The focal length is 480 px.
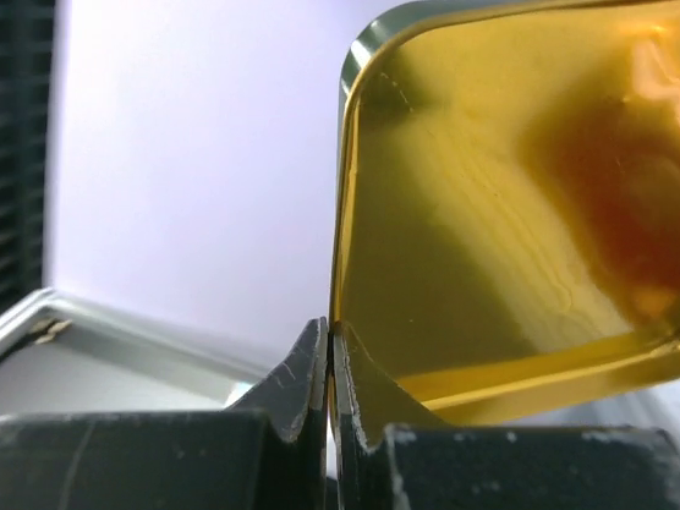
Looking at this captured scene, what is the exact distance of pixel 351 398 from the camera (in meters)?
0.085

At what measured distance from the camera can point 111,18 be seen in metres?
0.641

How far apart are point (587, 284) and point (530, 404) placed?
0.054 m

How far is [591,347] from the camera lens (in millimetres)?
205

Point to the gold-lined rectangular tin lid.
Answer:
(510, 215)

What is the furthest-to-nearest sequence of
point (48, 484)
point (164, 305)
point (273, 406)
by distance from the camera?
point (164, 305), point (273, 406), point (48, 484)

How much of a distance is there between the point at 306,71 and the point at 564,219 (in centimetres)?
52.1

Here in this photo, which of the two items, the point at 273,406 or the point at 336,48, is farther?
the point at 336,48

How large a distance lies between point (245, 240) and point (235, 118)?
0.598ft

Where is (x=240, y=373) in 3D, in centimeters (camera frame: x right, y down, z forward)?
(-16.9, 20.1, 80.7)

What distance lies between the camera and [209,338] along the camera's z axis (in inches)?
32.20

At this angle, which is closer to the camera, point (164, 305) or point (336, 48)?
point (336, 48)

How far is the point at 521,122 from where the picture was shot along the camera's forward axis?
161 millimetres

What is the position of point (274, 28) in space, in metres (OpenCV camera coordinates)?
(-0.083, -0.287, 0.616)

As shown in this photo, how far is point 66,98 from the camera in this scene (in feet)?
2.274

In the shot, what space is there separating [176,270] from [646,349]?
0.698 m

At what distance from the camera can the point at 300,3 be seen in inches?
23.66

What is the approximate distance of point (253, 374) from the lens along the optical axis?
2.630 feet
